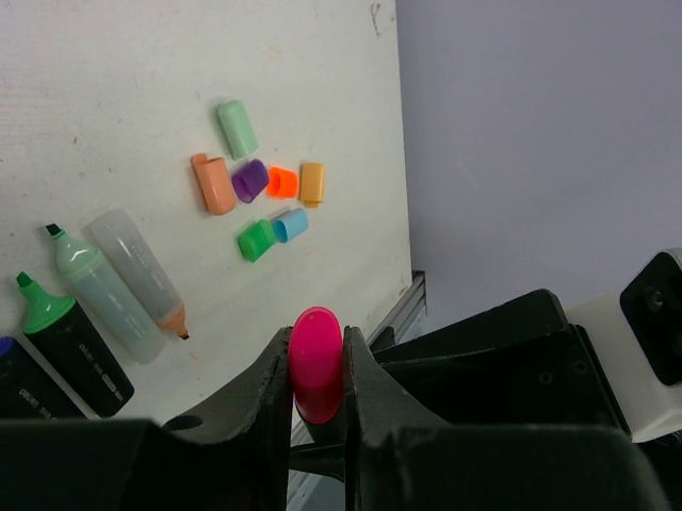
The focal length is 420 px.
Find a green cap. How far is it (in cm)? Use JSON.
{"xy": [254, 242], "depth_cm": 34.8}
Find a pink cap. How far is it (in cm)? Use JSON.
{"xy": [315, 343], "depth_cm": 12.0}
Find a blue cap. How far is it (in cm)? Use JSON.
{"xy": [290, 224], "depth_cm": 38.9}
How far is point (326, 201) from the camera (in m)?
0.482
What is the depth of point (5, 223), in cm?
19.9
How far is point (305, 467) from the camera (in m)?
0.163
